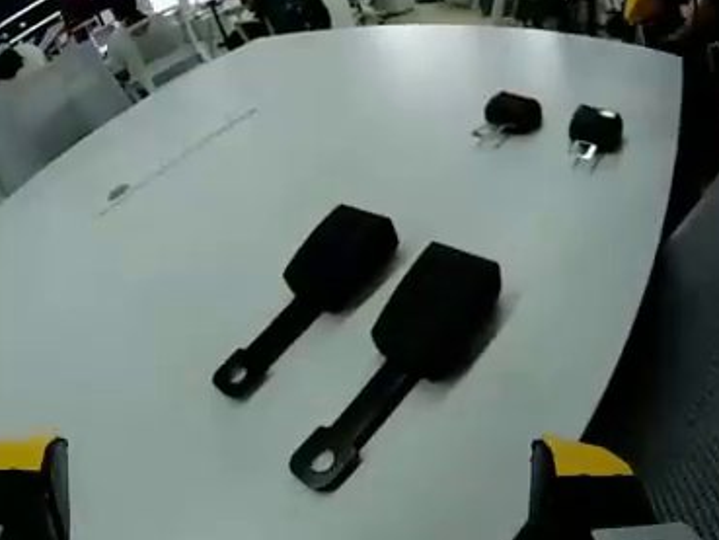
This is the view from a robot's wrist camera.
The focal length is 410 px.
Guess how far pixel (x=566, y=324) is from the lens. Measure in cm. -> I'd estimate 22.4 centimeters.
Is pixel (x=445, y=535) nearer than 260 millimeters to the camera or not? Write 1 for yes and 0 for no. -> 1
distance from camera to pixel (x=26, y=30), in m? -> 3.722 meters, roughly.
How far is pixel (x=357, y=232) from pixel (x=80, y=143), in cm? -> Roughly 96.3 centimeters in a straight line.
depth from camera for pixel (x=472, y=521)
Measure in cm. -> It's about 16.3 centimeters away.
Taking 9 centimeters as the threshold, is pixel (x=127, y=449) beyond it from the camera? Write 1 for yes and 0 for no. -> 1
